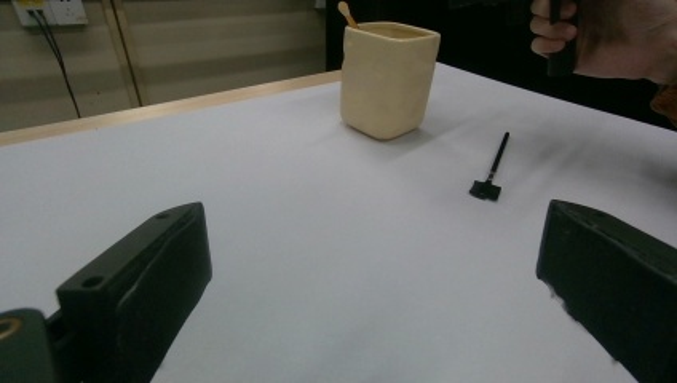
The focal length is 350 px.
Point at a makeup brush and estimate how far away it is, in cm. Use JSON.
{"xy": [352, 21], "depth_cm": 36.4}
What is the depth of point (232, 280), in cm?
22.0
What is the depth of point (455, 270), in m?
0.24
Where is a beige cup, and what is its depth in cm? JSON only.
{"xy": [388, 48], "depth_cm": 33.2}
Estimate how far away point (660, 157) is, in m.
0.40
